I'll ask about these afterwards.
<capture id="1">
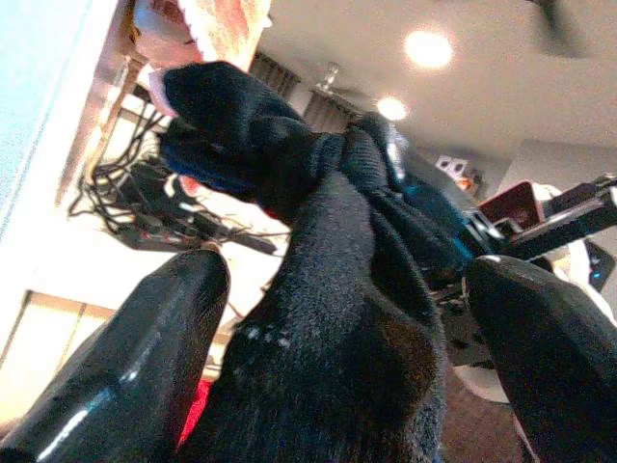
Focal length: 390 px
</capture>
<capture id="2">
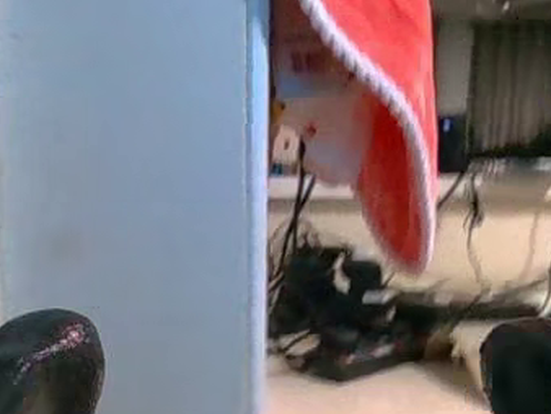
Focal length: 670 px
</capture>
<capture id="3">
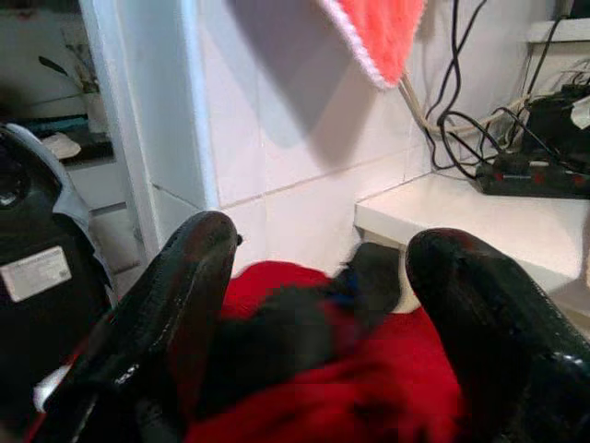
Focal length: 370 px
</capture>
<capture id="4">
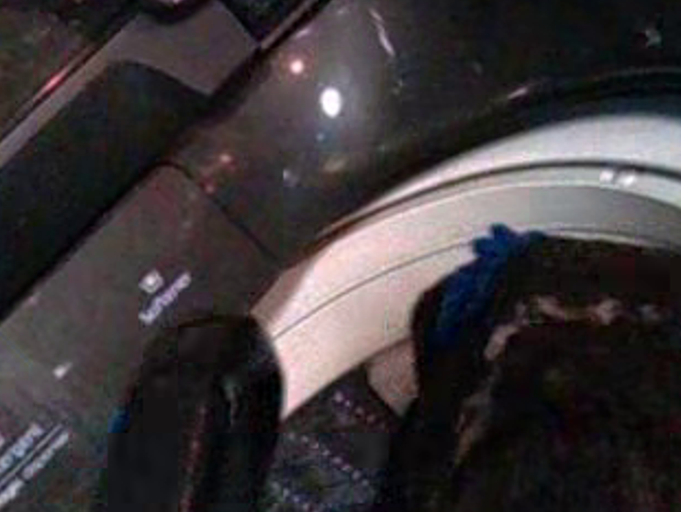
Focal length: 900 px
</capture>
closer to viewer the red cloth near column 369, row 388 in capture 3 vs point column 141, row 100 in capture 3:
The red cloth near column 369, row 388 in capture 3
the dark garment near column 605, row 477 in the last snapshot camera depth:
63 mm
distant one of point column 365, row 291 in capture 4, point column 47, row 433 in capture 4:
Point column 365, row 291 in capture 4
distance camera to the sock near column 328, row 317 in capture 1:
78 mm
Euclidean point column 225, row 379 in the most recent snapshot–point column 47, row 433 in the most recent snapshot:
366 mm
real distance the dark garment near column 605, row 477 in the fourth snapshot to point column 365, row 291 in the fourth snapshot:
421 mm
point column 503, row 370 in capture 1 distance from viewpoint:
87 mm
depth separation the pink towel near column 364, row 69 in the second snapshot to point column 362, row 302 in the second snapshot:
564 mm
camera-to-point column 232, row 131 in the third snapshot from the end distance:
335 mm
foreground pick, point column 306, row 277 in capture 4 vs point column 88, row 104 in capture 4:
Point column 88, row 104 in capture 4
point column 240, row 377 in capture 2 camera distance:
340 mm
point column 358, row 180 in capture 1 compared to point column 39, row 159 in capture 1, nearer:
Point column 358, row 180 in capture 1
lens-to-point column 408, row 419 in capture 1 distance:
74 mm
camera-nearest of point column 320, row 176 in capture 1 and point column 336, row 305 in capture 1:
Point column 336, row 305 in capture 1
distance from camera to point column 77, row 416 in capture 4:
424 mm
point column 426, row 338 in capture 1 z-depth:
84 mm
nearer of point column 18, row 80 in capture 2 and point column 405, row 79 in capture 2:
Point column 18, row 80 in capture 2
